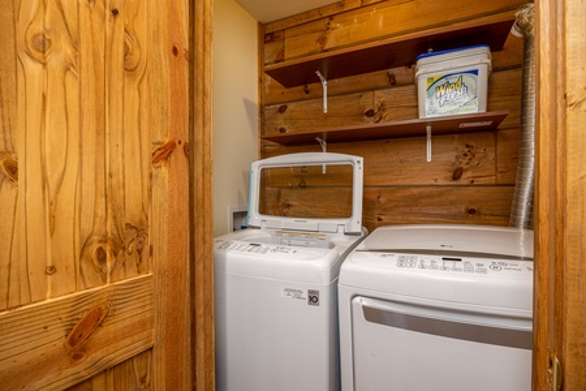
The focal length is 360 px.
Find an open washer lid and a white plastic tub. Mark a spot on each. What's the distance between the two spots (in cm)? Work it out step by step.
Open washer lid: pixel (302, 220), depth ~ 170.5 cm
White plastic tub: pixel (453, 81), depth ~ 146.1 cm
Offset across the image ~ 85.2 cm
Depth offset = 170.5 - 146.1 = 24.4 cm
Straight-line distance = sqrt(offset across the image**2 + depth offset**2) = sqrt(85.2**2 + 24.4**2) = 88.6 cm
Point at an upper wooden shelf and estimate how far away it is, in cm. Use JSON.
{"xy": [390, 52], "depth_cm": 164.0}
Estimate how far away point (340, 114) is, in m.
1.948
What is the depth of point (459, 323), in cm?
104.8
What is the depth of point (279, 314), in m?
1.264
